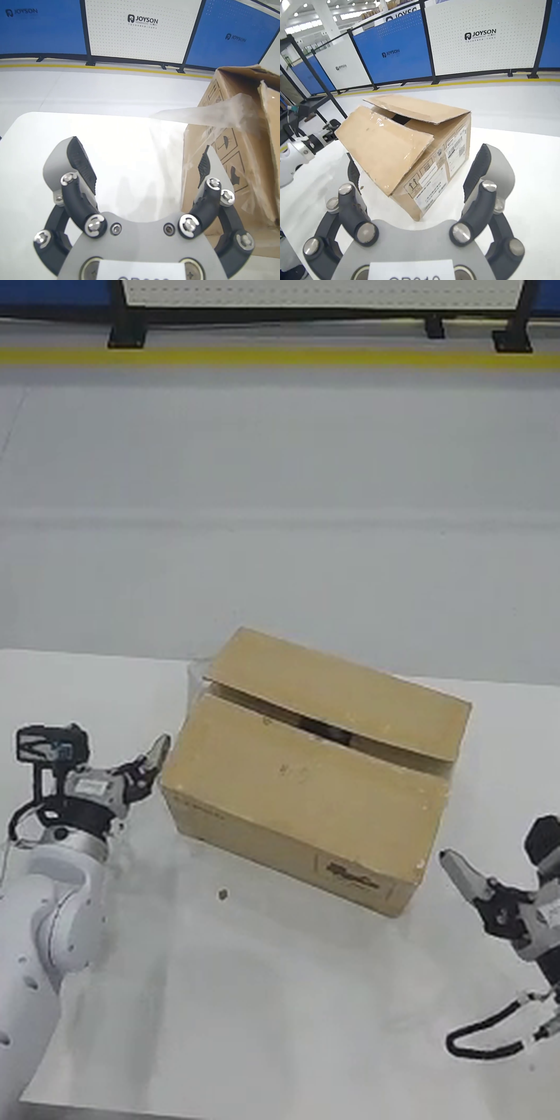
What's the depth to the spot at pixel 442,12? Answer: The spot at pixel 442,12 lies at roughly 1.66 m from the camera.
Does the spot at pixel 554,62 lie farther from the camera than the box at 413,138? True or false? Answer: True.
What depth would a depth sensor at the camera report for the spot at pixel 534,264? Answer: The distance from the camera to the spot at pixel 534,264 is 0.19 m.
Any idea how far the spot at pixel 554,62 is from the box at 413,138? Answer: The straight-line distance between the spot at pixel 554,62 and the box at 413,138 is 2.59 m.
Distance between the spot at pixel 415,215 and the spot at pixel 485,131 please Answer: The straight-line distance between the spot at pixel 415,215 and the spot at pixel 485,131 is 0.34 m.
What's the distance to the spot at pixel 337,206 from the camera position? Answer: Looking through the camera, the spot at pixel 337,206 is about 0.08 m away.
